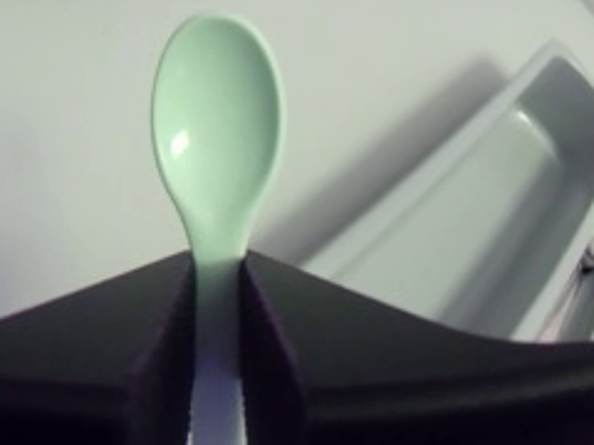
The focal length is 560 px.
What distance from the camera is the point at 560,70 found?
349 millimetres

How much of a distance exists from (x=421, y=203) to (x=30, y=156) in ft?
0.652

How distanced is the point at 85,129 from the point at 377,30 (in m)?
0.209

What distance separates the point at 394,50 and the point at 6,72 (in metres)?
0.239

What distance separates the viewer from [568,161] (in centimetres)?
37.7

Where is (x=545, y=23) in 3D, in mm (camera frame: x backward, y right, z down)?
(-484, 247, -180)

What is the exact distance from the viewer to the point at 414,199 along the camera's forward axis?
23.7cm

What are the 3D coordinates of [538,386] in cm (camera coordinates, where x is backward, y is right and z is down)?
(-4.3, 2.0, 1.4)

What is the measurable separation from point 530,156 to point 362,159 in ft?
0.491

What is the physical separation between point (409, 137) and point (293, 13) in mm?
102

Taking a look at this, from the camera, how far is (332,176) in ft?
0.934

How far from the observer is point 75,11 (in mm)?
252

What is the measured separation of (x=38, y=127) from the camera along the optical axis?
0.222m

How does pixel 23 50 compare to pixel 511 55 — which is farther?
pixel 511 55

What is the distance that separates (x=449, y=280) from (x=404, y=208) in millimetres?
79

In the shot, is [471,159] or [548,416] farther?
[471,159]

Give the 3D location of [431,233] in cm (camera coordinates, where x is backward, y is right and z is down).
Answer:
(-29.9, 7.3, 0.8)

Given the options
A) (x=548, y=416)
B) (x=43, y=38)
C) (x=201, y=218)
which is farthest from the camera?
(x=43, y=38)

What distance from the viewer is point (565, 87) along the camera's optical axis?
356 millimetres

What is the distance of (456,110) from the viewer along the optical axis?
35.6 centimetres

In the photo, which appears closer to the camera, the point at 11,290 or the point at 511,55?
the point at 11,290

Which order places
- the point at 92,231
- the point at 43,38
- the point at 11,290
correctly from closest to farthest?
the point at 11,290
the point at 92,231
the point at 43,38

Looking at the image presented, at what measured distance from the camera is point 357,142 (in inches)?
11.93
